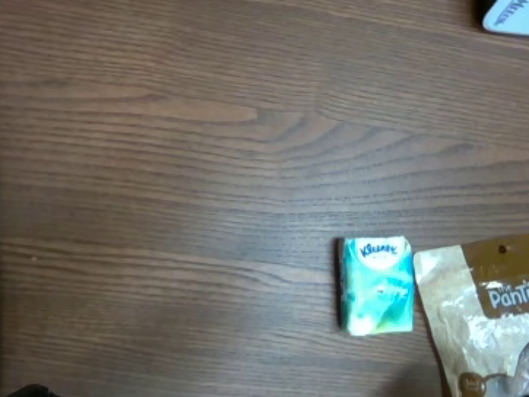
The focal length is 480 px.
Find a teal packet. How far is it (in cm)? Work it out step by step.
Position in the image: (377, 275)
Opposite edges: (376, 239), (378, 333)
Size in pixels = √((378 - 376)² + (333 - 239)²) = 94 px
Physical size ≈ 7.2 cm
Distance from the camera = focal length · physical size / size in pixels = 480 · 7.2 / 94 = 36.8 cm
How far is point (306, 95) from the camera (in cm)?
38.8
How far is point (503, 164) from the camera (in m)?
0.41
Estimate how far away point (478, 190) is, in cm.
40.7
